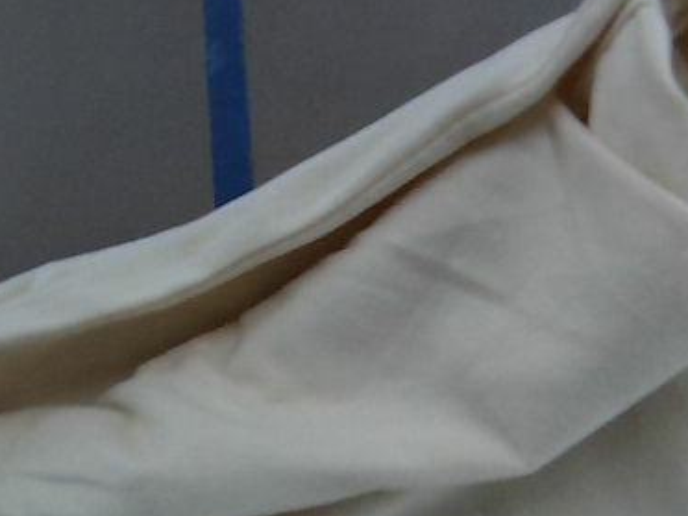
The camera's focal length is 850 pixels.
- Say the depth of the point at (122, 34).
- approx. 9.0 inches
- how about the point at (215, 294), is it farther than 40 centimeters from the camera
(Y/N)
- N
